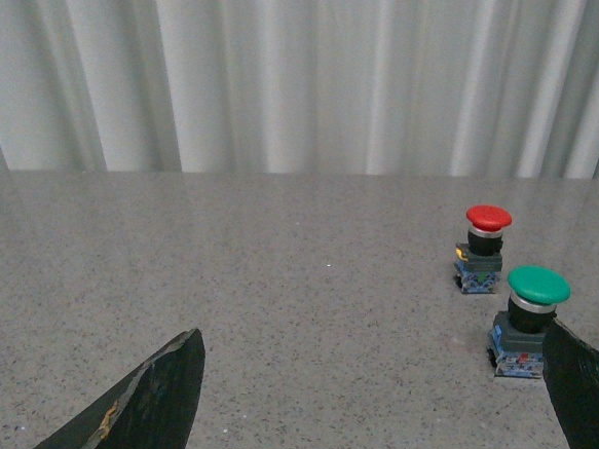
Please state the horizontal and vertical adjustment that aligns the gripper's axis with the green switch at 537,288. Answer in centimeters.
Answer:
Move the gripper 12.6 cm right and 8.5 cm down.
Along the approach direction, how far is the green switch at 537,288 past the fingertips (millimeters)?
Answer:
Close to 138 mm.
